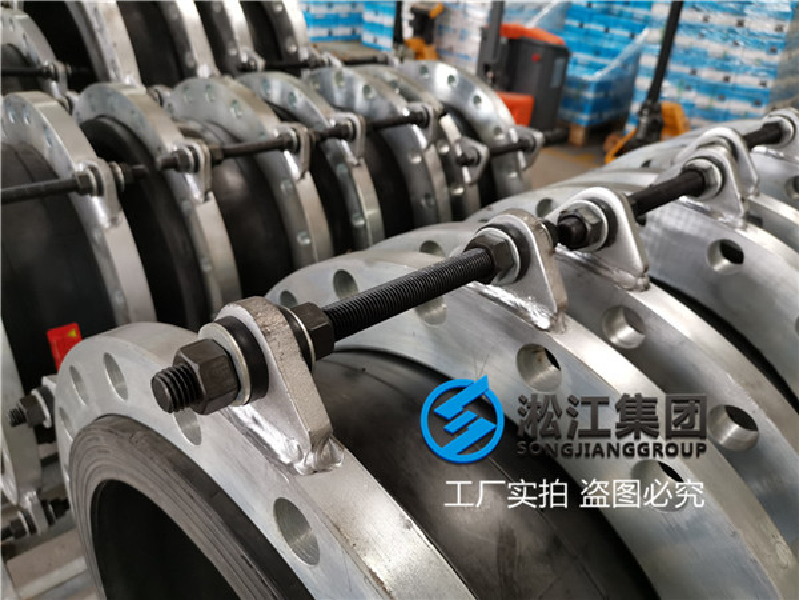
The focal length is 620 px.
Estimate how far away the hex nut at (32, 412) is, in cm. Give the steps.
Edges: (28, 394), (39, 426)
Physical size ≈ 3.5 cm
Apparent size = sqrt((39 - 28)^2 + (426 - 394)^2) = 34 px
Distance from the camera = focal length * physical size / apparent size = 620 * 3.5 / 34 = 63.8 cm
